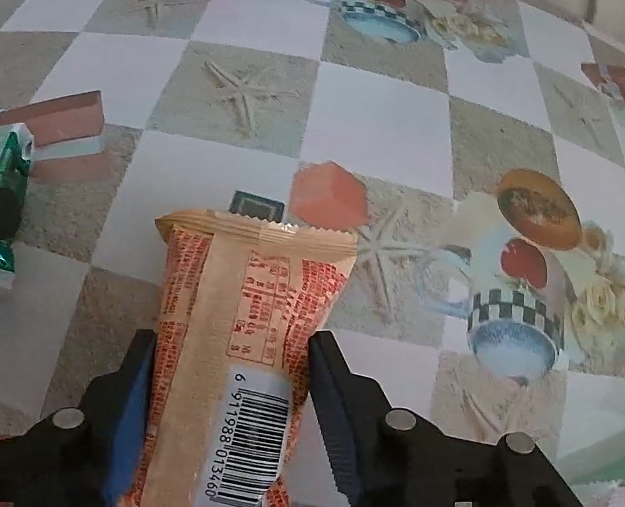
What's the depth of the surface at (315, 330) in this frame? Tell me briefly. Roughly 11.7 centimeters.
Going by depth from the camera, is the surface at (414, 93) the nearer one relative to the surface at (104, 251)? (Y/N) N
What's the 3D distance the surface at (414, 93) to the surface at (104, 251)? Tell me briefly. Just about 15.7 centimeters.
How much more depth does the surface at (398, 152) have than the surface at (517, 404)? Tell me briefly. The surface at (398, 152) is 3.0 centimeters farther back.
